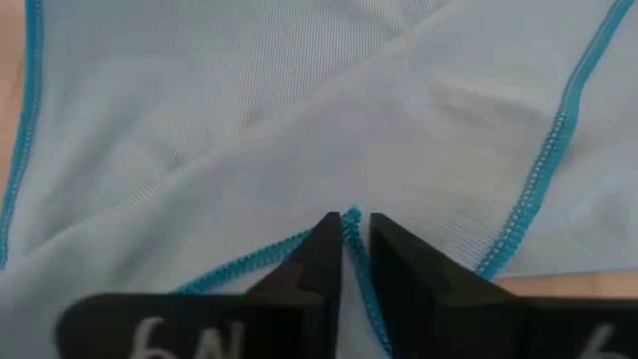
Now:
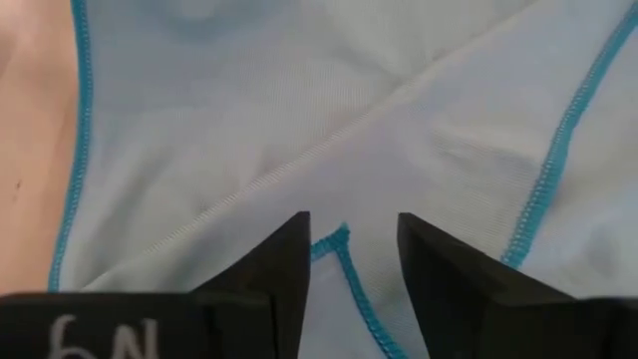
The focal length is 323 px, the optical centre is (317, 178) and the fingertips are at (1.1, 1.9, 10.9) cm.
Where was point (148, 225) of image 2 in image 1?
[112, 183]
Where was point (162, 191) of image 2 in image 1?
[130, 147]
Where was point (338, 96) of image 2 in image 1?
[330, 47]
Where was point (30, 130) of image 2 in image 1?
out of view
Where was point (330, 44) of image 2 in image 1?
out of view
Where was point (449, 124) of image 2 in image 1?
[451, 79]
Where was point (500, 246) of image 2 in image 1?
[509, 203]
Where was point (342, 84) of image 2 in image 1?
[335, 35]
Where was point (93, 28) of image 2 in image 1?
out of view
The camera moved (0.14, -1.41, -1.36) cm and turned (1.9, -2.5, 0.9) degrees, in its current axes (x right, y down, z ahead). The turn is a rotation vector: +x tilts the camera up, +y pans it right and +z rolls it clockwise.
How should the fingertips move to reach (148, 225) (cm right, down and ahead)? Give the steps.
Same point in image 1: (112, 183)
Lens distortion: small
Without the rotation = (112, 183) rotated by (-1.9, 2.5, -0.9) degrees = (131, 196)
Parallax in y = 196 − 225 = -29 px
Pixels from centre = 196 − 178 = 18 px
Depth = (focal length × move down − pixels from centre × move ahead) ÷ parallax = (323 × (-1.41) − 18 × (-1.36)) ÷ (-29) = (-455.43 − (-24.48)) ÷ (-29) = -430.95 ÷ (-29) = 14.9 cm
Right of the camera = (x − centre x) × depth ÷ focal length = (148 − 317) × 14.9 ÷ 323 = -7.8 cm
Down from the camera = (y − centre y) × depth ÷ focal length = (225 − 178) × 14.9 ÷ 323 = 2.2 cm
Offset = (right, down, depth) − fingertips = (-7.8, 2.2, 14.9) − (1.1, 1.9, 10.9) = (-8.9, 0.3, 4.0) cm
If I closed now, would that point be between the fingertips? no
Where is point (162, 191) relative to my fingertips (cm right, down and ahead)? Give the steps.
Same point in image 1: (130, 147)
Lens distortion: small
Without the rotation = (130, 147) rotated by (-1.9, 2.5, -0.9) degrees = (148, 161)
Parallax in y = 161 − 191 = -30 px
Pixels from centre = 161 − 178 = -17 px
Depth = (focal length × move down − pixels from centre × move ahead) ÷ parallax = (323 × (-1.41) − (-17) × (-1.36)) ÷ (-30) = (-455.43 − 23.12) ÷ (-30) = -478.55 ÷ (-30) = 16.0 cm
Right of the camera = (x − centre x) × depth ÷ focal length = (162 − 317) × 16.0 ÷ 323 = -7.7 cm
Down from the camera = (y − centre y) × depth ÷ focal length = (191 − 178) × 16.0 ÷ 323 = 0.6 cm
Offset = (right, down, depth) − fingertips = (-7.7, 0.6, 16.0) − (1.1, 1.9, 10.9) = (-8.8, -1.3, 5.1) cm
If I closed now, would that point be between the fingertips? no
